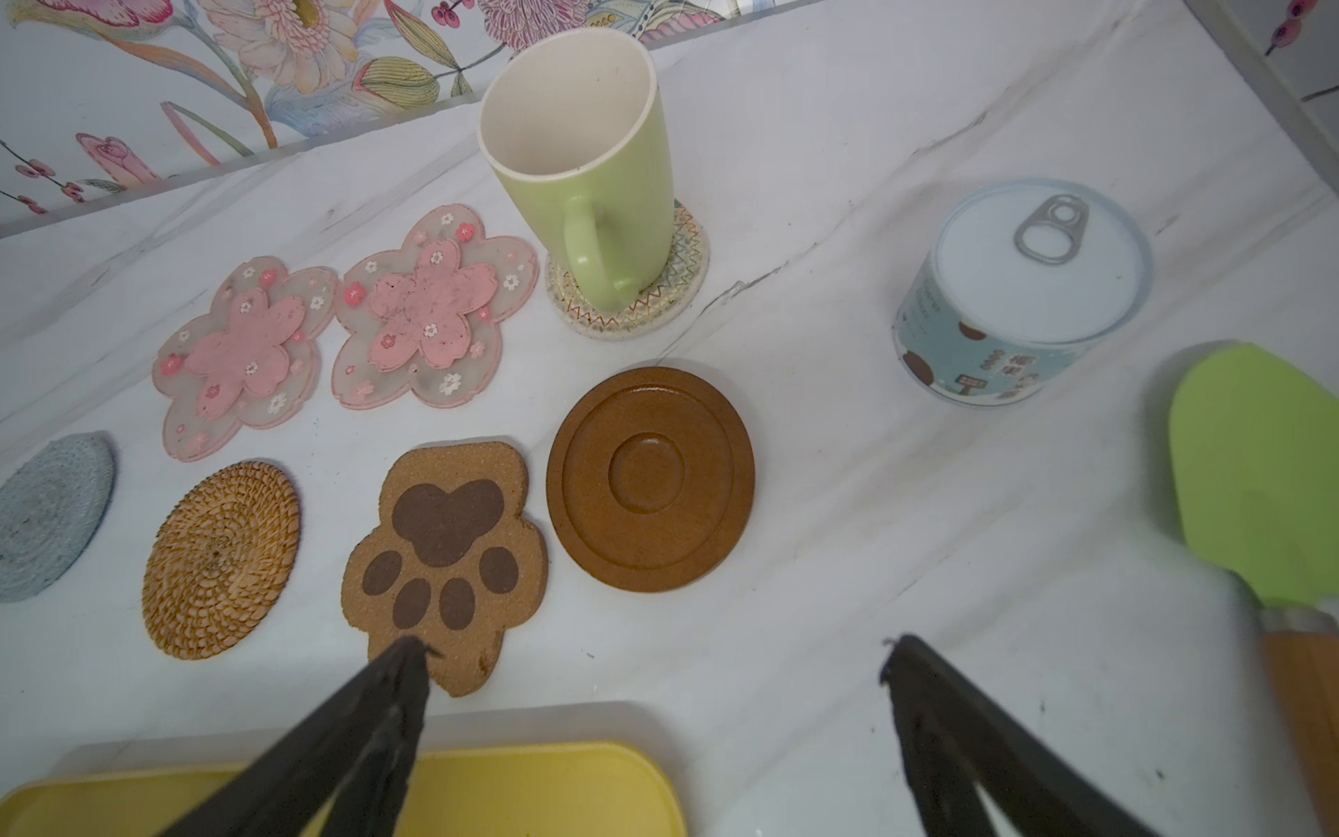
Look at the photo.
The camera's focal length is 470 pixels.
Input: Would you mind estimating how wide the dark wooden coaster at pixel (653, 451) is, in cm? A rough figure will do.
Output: 11 centimeters
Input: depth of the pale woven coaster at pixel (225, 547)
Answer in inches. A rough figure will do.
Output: 11 inches
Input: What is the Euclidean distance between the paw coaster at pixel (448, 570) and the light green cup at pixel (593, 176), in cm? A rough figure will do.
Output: 20 centimeters
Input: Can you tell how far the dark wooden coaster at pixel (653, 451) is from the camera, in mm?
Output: 247 millimeters
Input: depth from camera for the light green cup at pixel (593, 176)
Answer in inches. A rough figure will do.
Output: 7 inches
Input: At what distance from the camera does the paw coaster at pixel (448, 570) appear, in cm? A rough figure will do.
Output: 25 centimeters
